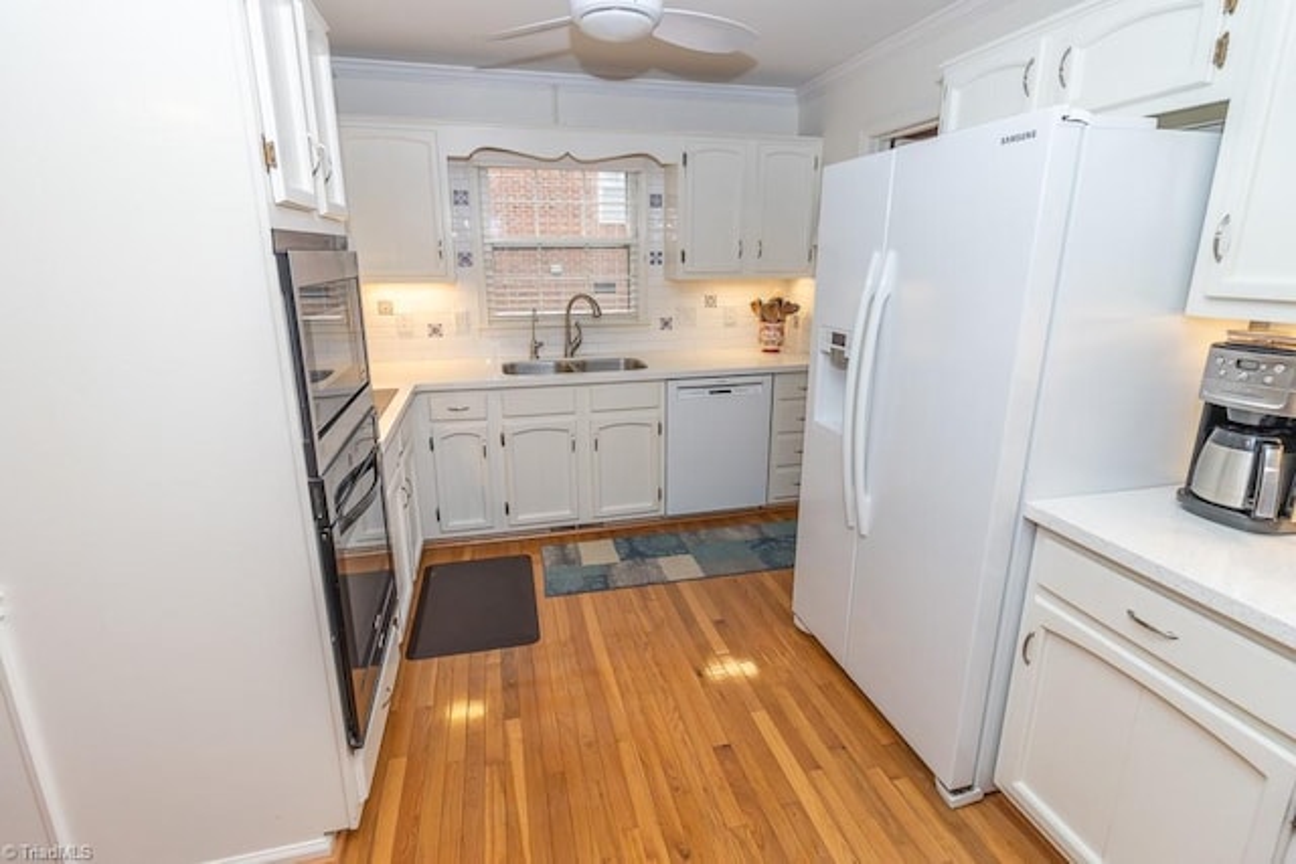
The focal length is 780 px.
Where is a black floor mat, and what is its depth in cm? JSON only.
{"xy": [474, 608], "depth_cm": 304.3}
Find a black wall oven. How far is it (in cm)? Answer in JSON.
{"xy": [339, 458], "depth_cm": 198.7}
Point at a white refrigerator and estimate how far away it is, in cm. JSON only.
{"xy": [987, 395], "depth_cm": 192.3}
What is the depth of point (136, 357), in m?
1.656
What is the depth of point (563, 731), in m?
2.400
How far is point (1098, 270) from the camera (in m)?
1.834
